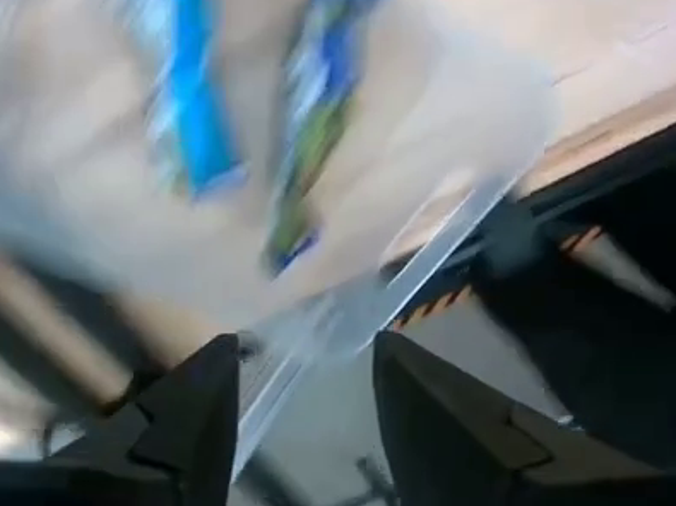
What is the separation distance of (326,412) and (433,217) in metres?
0.162

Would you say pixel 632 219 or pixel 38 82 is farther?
pixel 632 219

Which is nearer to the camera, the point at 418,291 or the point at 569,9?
the point at 569,9

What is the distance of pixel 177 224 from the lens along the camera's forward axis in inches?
11.21

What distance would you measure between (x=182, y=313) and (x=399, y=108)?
0.166 m

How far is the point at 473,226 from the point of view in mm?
313

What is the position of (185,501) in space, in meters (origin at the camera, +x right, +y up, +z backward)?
(-0.017, -0.028, -0.060)

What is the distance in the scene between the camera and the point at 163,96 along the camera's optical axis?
0.781 ft

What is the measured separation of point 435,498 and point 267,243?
228 mm

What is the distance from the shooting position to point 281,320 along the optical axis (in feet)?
1.088

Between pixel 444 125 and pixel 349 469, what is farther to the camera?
pixel 349 469

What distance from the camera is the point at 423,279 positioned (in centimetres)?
32.9

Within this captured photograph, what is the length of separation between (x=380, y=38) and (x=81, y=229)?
17.6cm

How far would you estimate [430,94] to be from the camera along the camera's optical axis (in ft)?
0.885

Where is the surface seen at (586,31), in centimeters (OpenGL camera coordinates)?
(10.9, 9.9, -26.5)

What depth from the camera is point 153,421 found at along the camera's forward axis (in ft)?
0.217

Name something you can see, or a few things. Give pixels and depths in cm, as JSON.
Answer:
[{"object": "corner container", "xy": [103, 233], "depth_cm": 28.0}]

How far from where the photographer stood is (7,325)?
303mm
